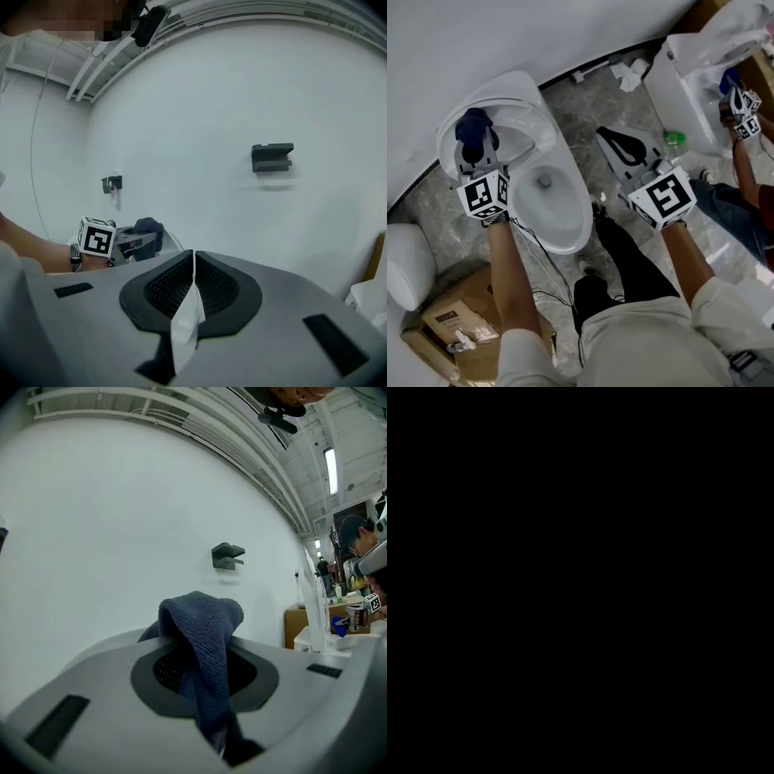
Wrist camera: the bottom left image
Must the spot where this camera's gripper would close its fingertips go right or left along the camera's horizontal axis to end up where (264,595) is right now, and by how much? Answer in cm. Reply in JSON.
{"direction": "right", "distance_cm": 50.9}

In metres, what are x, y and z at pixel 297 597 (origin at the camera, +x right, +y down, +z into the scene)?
(1.514, 0.263, 1.301)

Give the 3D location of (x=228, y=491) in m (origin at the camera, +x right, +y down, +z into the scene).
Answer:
(0.296, -0.801, 0.838)

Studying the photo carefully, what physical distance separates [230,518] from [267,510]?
4.185ft

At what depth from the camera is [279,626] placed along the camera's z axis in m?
0.825

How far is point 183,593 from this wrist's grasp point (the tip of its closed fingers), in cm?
33.8

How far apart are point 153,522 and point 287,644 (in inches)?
57.97

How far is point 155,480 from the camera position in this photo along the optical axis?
1.570 ft

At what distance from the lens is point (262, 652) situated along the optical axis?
62mm

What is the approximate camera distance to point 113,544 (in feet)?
1.136

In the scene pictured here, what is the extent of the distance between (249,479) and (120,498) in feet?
6.409

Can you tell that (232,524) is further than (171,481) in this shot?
Yes

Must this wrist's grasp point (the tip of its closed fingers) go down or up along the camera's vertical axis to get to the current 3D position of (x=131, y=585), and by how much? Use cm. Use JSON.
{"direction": "up", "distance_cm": 3.4}

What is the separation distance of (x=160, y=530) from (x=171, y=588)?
0.805ft

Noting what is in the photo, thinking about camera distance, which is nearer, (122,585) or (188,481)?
(122,585)

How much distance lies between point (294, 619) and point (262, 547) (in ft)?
2.510

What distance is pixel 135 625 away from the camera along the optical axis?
33.7cm

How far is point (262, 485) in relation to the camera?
4.365ft

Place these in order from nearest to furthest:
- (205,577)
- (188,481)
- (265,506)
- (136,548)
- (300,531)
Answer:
(136,548) < (205,577) < (188,481) < (265,506) < (300,531)

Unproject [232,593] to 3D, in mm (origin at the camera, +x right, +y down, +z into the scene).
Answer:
(207, 71, 583)

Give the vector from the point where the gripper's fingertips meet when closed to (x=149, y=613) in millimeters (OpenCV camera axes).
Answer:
(-164, 59, 258)

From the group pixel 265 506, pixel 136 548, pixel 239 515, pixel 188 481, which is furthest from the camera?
pixel 265 506

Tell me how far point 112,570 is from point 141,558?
0.105m

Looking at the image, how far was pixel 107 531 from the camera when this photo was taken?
0.339 metres

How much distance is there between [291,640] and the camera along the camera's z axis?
81.6 centimetres

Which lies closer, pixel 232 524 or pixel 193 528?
pixel 193 528

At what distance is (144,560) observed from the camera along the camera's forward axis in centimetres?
39.2
